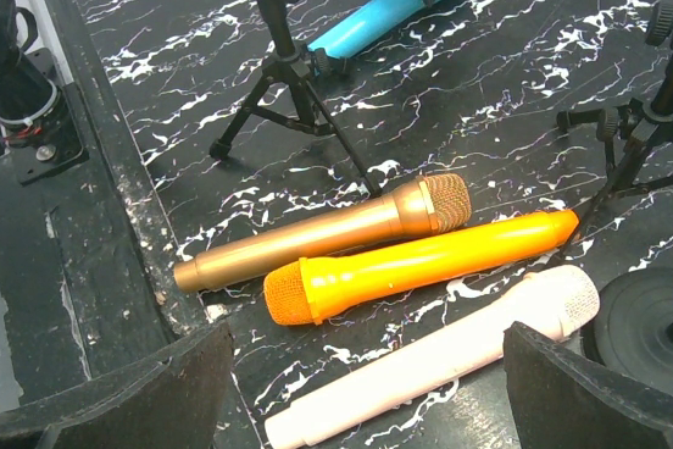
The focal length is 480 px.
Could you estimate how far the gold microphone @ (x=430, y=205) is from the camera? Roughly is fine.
The scene depth at the gold microphone @ (x=430, y=205) is 35 cm.
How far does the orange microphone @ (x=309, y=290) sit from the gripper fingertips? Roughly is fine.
The orange microphone @ (x=309, y=290) is located 18 cm from the end effector's fingertips.
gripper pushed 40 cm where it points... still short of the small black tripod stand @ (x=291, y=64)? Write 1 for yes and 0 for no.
0
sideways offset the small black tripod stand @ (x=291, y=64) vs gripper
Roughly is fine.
The sideways correction needed to align the end effector with the small black tripod stand @ (x=291, y=64) is 6 cm to the left.
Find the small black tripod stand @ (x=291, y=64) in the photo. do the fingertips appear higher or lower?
In the photo, the fingertips appear lower than the small black tripod stand @ (x=291, y=64).
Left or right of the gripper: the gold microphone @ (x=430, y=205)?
In this image, the gold microphone @ (x=430, y=205) sits on the gripper's right.
